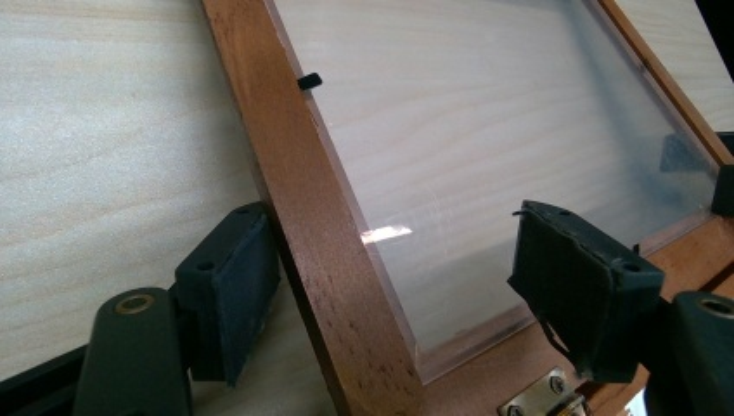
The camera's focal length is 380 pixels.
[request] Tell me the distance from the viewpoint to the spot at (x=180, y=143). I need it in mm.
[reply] 112 millimetres
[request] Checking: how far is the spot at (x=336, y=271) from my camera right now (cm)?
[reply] 7.2 centimetres
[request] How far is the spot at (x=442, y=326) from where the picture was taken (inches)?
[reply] 5.4 inches
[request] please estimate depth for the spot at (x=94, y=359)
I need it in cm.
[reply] 5.1 centimetres
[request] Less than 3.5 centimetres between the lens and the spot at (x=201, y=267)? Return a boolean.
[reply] False
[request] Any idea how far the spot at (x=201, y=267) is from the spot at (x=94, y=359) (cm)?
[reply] 1.9 centimetres
